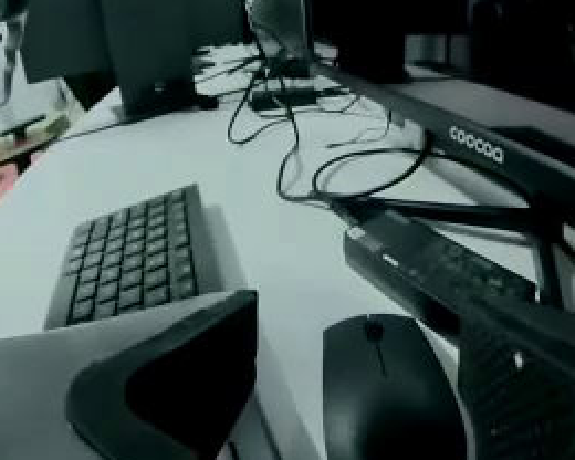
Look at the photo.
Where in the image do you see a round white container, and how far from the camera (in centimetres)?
I don't see the round white container anywhere in the frame.

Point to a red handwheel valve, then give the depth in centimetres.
I can't answer that: there isn't a red handwheel valve in the photo.

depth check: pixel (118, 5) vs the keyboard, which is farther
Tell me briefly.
Pixel (118, 5), by depth.

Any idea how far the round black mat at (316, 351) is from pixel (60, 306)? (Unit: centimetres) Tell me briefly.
I can't spot any round black mat.

